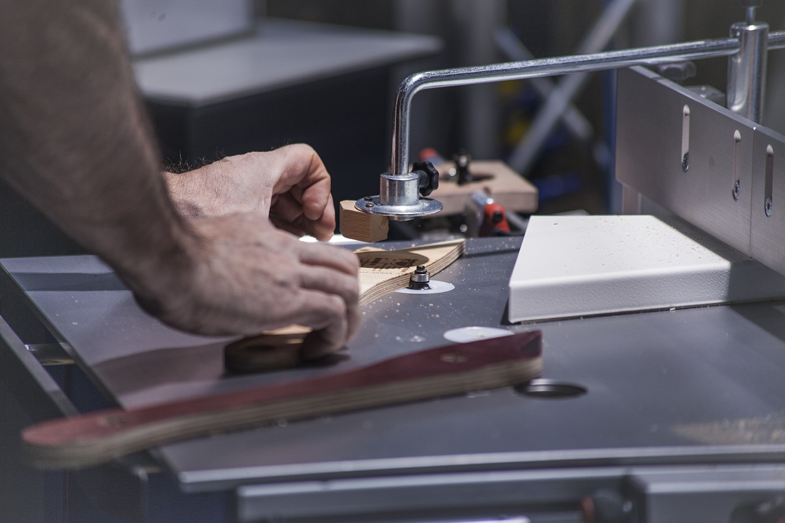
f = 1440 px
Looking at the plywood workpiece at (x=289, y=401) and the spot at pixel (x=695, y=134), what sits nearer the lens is the plywood workpiece at (x=289, y=401).
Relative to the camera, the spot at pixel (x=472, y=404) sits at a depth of 102.4 cm.
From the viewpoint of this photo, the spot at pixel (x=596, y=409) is 101.6 cm away.
